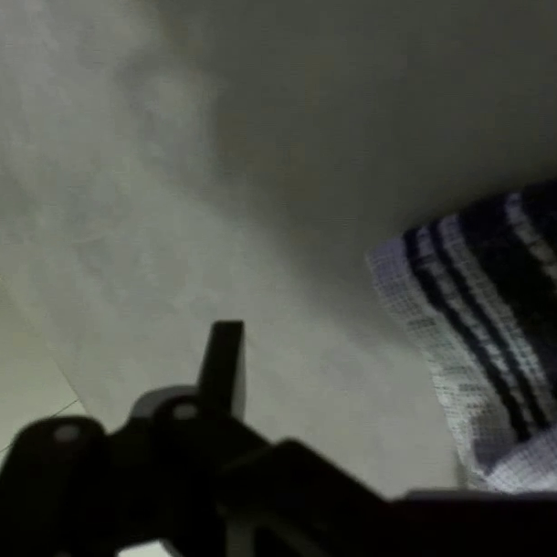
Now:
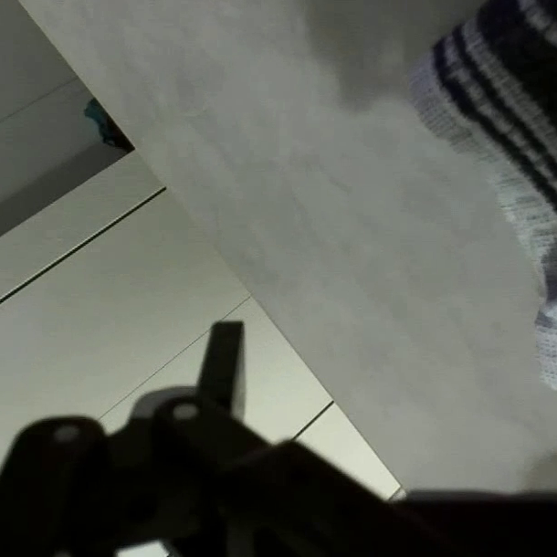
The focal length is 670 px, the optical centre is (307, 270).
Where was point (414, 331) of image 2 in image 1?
hidden
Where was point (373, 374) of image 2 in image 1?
hidden
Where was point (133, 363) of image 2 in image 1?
out of view
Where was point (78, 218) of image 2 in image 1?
out of view
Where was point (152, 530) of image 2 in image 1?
on the gripper
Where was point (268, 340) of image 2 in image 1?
hidden
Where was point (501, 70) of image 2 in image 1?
[477, 271]
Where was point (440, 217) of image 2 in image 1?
[361, 387]
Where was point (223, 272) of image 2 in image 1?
[26, 390]
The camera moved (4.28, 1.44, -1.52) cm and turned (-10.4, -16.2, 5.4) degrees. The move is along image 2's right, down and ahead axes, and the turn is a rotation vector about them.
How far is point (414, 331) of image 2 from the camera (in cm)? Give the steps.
In image 1: hidden, so can't triangulate
Depth by eye ≈ 33.6 cm
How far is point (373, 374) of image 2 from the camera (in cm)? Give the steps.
In image 1: hidden, so can't triangulate
Depth by eye ≈ 40.6 cm
